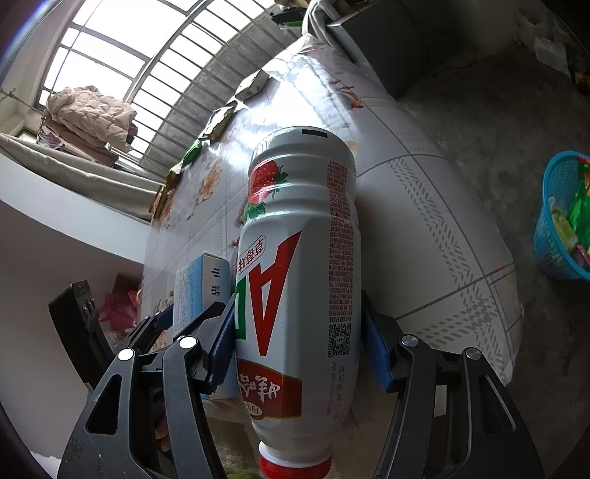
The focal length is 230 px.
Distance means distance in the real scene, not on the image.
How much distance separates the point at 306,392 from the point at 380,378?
0.092ft

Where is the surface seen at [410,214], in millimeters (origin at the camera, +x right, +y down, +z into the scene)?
(59, -16, 112)

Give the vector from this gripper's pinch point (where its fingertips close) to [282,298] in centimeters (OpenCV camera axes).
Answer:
(-0.8, -1.7, -5.0)

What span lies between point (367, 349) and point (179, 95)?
2.25 meters

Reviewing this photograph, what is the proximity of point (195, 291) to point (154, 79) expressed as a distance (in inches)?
85.78

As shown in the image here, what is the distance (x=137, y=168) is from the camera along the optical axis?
183.3 cm

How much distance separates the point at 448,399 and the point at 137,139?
2.51 m

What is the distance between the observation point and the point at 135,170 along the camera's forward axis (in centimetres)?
184.0

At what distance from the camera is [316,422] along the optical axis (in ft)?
0.23

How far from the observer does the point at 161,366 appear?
6.2 cm

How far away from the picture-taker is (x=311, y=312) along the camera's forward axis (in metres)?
0.08

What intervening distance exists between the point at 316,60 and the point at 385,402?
1.310 feet

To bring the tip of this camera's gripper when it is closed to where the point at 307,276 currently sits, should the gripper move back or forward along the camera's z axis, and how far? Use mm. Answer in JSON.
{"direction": "back", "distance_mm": 48}

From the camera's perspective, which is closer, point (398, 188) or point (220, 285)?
point (398, 188)

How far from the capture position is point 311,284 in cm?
8.1

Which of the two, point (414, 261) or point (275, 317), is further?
point (414, 261)

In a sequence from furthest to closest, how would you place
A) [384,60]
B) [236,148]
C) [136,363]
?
[384,60], [236,148], [136,363]

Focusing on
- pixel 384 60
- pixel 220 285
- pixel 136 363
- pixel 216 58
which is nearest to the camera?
pixel 136 363

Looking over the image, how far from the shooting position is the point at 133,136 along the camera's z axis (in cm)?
148.8

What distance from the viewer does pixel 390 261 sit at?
0.366 feet

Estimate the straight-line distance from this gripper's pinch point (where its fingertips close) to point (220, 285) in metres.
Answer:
0.07

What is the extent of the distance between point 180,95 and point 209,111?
0.34 meters

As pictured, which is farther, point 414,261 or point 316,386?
point 414,261

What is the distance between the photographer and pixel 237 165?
0.879 feet

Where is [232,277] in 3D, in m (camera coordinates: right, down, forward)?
(-0.060, 0.029, 0.191)

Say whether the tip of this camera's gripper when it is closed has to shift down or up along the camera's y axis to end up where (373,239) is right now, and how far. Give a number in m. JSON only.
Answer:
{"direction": "up", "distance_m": 0.039}

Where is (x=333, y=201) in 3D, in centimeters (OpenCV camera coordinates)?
(1.4, -1.8, 9.4)
